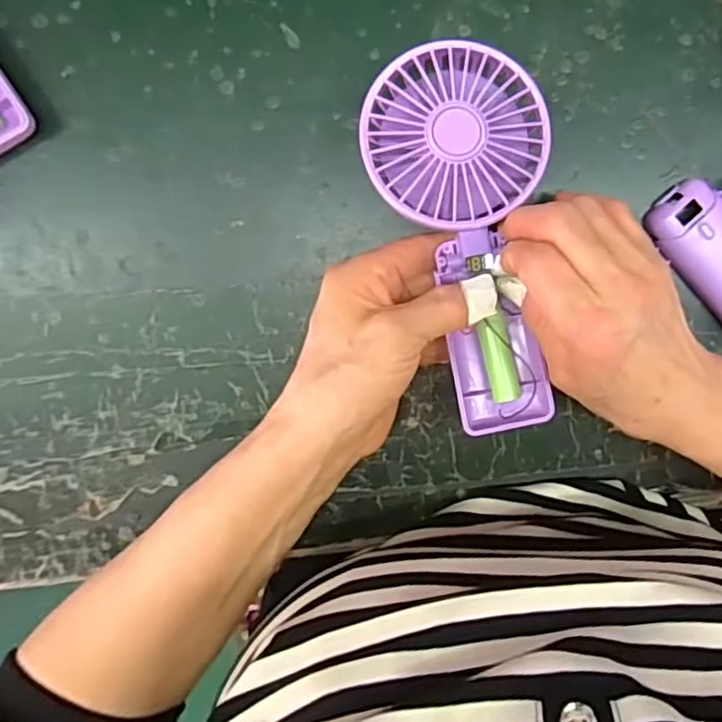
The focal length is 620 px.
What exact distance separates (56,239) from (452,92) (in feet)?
0.695

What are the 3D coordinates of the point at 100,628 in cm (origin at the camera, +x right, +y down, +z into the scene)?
(-10.2, 10.6, 31.1)

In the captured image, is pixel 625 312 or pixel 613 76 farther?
pixel 613 76

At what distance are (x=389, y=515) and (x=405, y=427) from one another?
0.155 feet

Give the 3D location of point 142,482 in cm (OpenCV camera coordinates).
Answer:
(-10.5, 5.7, 36.7)

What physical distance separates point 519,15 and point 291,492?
0.257 metres

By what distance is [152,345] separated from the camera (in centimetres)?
35.1

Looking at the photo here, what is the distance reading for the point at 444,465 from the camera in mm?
347

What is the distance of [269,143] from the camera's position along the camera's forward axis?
1.056ft

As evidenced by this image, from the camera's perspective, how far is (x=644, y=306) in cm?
23.9

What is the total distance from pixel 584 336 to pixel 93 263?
0.248 meters

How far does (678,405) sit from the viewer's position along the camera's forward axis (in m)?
0.253

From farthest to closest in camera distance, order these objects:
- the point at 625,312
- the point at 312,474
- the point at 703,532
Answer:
the point at 703,532 → the point at 312,474 → the point at 625,312

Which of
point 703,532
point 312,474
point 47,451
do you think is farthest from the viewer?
point 47,451

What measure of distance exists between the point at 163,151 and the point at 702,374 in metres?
0.283

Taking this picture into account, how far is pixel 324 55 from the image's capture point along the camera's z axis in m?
0.311

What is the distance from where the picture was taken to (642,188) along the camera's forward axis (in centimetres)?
30.7

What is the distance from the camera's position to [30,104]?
0.332 meters

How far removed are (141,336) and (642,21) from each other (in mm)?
311

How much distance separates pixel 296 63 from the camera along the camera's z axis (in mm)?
313

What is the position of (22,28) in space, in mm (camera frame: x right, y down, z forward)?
(-162, -166, 325)

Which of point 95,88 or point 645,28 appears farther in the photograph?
point 95,88

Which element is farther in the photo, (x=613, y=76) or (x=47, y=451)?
(x=47, y=451)
